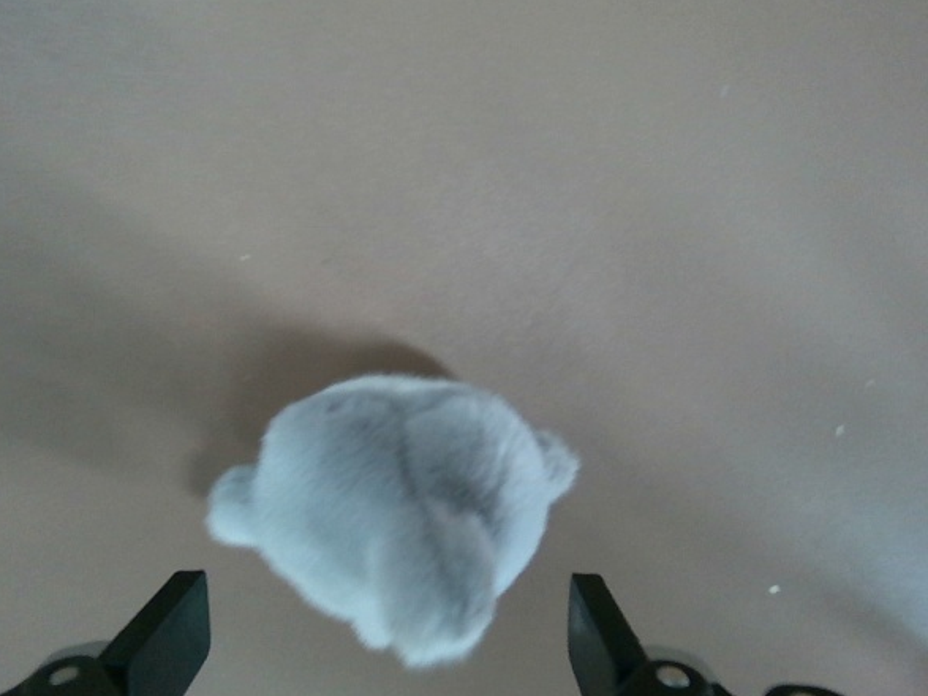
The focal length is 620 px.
Figure out if the end effector must move up or down in its own image frame to point at the grey plush toy at (399, 514).

Up

What lateral offset do the fingertips have to make up to be aligned with the grey plush toy at (399, 514)?

Right 0.3 centimetres

For this image, determine the depth of the grey plush toy at (399, 514).

Around 15.4 centimetres

